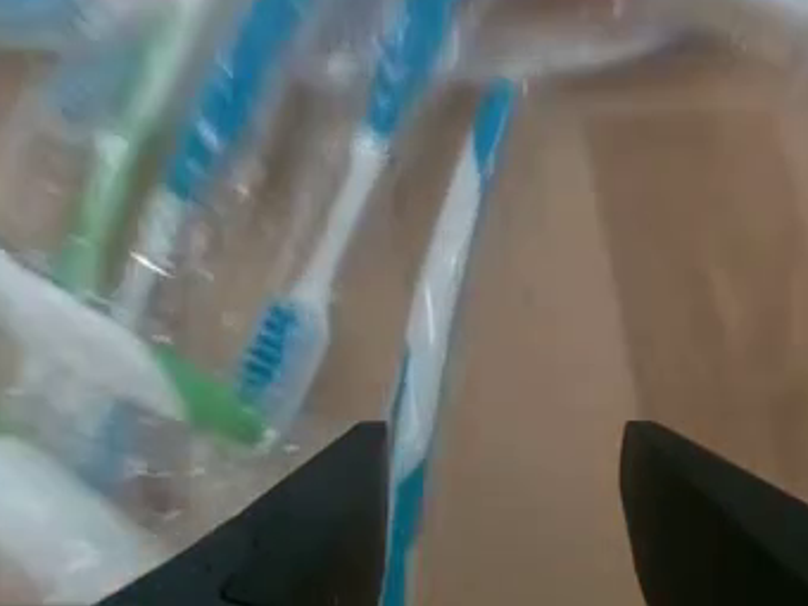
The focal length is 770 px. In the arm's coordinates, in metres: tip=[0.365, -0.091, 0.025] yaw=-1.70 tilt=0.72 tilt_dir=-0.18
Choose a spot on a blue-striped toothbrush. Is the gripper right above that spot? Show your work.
Blue-striped toothbrush: at (431, 367)
Going straight down, the gripper lands at: (492, 497)
Gap right in the picture ≈ -0.011 m
Gap up in the picture ≈ 0.025 m
Picture right, in the arm's axes = (cos(yaw), sin(yaw)) = (cos(-1.70), sin(-1.70)) = (-0.129, -0.992)
Picture up, in the arm's axes = (-sin(yaw), cos(yaw)) = (0.992, -0.129)
Move = gap right * picture right + gap up * picture up = -0.011 * (-0.129, -0.992) + 0.025 * (0.992, -0.129) = (0.026, 0.008) m
Target = tip + move = (0.365, -0.091) + (0.026, 0.008) = (0.391, -0.083) m
Length of the move = sqrt(0.026^2 + 0.008^2) = 0.027 m
Lined up (within 0.02 m)? 0.027 >= 0.02, so no
